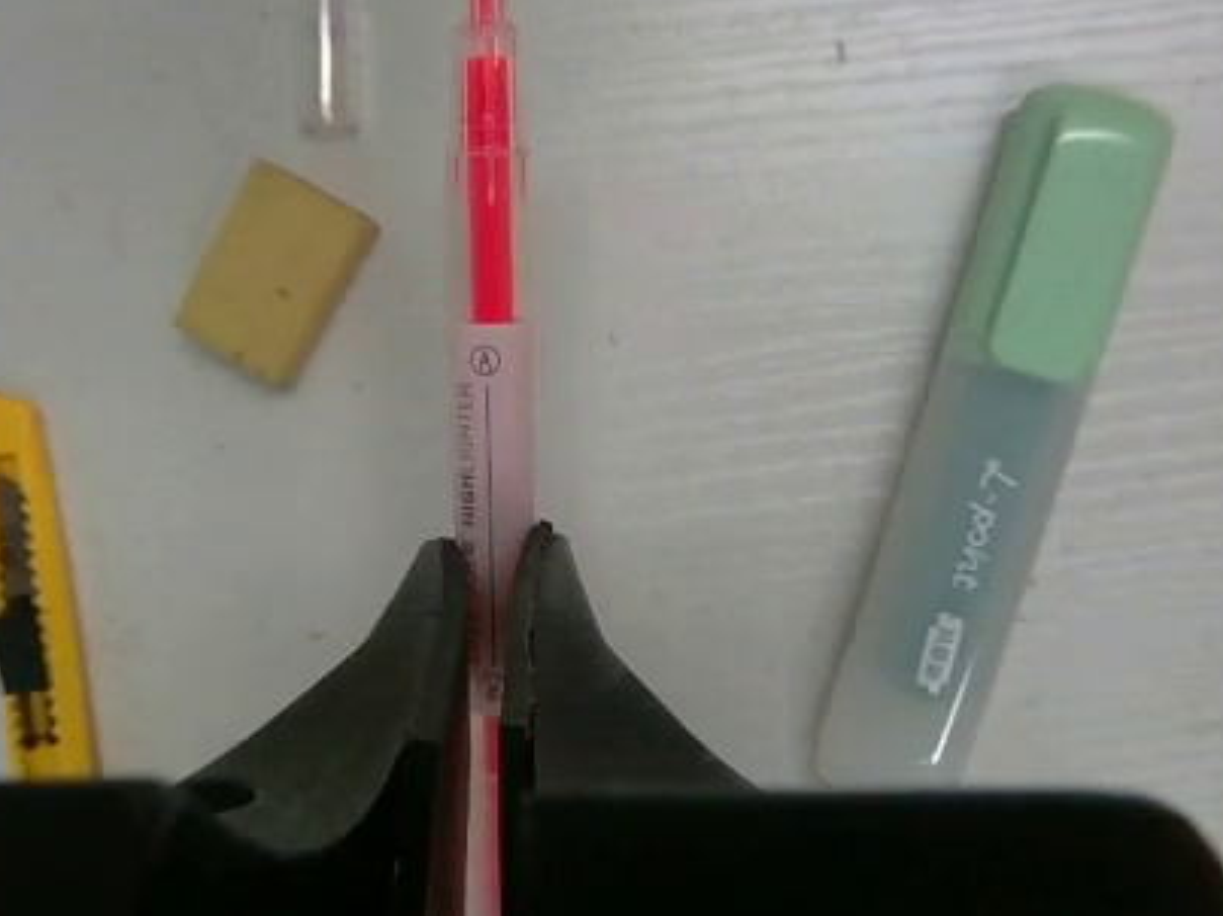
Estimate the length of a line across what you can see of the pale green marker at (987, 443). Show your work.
True size ≈ 2.3 cm
Edge pixels: (922, 422), (1063, 468)
Size in the image = √((1063 − 922)² + (468 − 422)²) = 148 px
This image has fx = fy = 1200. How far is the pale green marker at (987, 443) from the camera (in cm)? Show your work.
Distance = focal length × true size ÷ size in the image = 1200 × 2.3 ÷ 148 = 18.6 cm
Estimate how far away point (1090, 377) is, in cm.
18.7
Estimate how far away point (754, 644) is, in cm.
20.6
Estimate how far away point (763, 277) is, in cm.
20.1
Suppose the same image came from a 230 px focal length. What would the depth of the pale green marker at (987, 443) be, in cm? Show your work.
Distance = focal length × true size ÷ size in the image = 230 × 2.3 ÷ 148 = 3.6 cm
